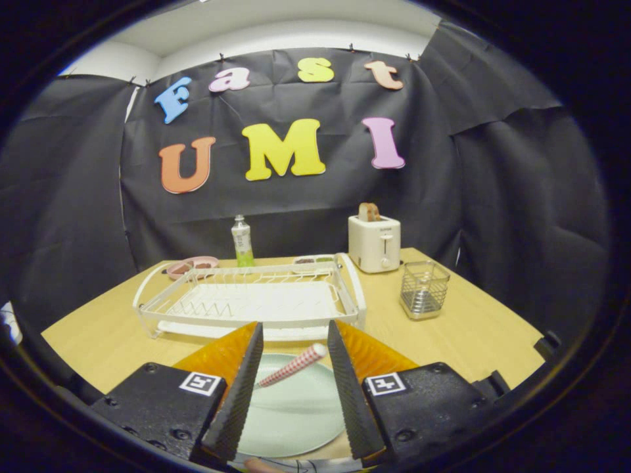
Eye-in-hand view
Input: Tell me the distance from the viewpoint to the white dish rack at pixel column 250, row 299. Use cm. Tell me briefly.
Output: Around 45.6 centimeters.
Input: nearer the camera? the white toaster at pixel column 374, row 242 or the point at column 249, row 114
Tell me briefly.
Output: That would be the white toaster at pixel column 374, row 242.
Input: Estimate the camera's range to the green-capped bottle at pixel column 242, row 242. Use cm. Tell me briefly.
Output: Depth: 64.0 centimeters.
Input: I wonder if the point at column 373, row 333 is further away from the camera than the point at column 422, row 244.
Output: no
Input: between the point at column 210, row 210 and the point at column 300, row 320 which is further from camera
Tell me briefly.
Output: The point at column 210, row 210 sits farther back.
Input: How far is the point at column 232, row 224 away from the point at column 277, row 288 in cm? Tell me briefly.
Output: Best guess: 49.0 centimeters.
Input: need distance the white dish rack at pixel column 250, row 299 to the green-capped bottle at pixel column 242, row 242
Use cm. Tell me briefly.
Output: Around 24.9 centimeters.
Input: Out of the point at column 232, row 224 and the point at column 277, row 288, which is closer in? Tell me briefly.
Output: I'd say the point at column 277, row 288.
